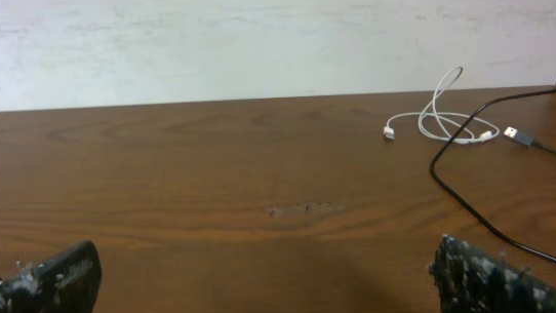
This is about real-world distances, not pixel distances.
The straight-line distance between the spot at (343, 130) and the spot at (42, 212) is 16.0 inches.
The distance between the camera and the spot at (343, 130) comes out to 20.0 inches.
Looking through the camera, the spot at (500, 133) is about 19.4 inches away.
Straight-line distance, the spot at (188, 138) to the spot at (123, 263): 9.2 inches.
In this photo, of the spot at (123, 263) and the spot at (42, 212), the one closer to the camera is the spot at (123, 263).
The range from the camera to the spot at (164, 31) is 21.5 inches.
